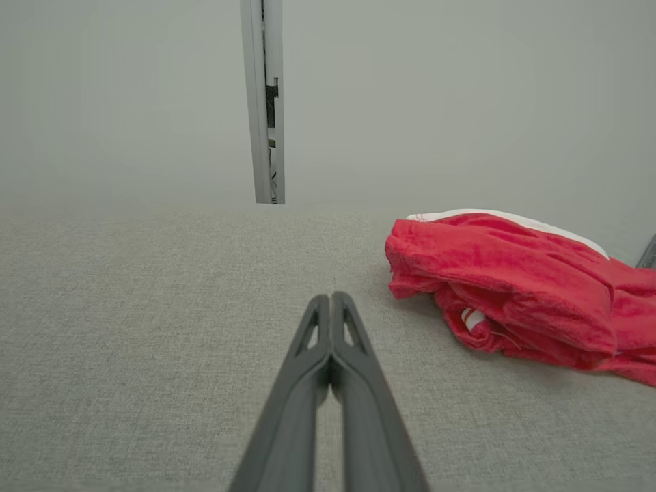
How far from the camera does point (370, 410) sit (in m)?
0.064

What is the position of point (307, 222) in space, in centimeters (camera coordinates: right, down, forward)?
(-2.6, -2.9, 42.1)

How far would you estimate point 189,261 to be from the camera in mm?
315

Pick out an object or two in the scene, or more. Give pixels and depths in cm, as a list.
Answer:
- garment [544, 294]: 19.9 cm

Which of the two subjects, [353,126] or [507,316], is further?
[353,126]

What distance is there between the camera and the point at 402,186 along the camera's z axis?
31.16 inches

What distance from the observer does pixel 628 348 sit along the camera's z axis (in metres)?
0.238

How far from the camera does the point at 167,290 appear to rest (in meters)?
0.274

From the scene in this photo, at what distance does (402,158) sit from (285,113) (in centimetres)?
26.8

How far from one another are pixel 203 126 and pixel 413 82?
0.432 meters

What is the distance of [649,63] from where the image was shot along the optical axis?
2.204ft

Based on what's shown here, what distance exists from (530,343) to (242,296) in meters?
0.213

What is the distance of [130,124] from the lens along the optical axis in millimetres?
702

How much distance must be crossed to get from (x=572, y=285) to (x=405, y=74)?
1.953 feet

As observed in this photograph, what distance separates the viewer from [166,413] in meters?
0.182

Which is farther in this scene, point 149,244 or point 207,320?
point 149,244

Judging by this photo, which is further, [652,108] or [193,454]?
[652,108]

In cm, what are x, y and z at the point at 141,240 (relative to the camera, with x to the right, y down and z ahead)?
(-19.1, -0.5, 34.5)
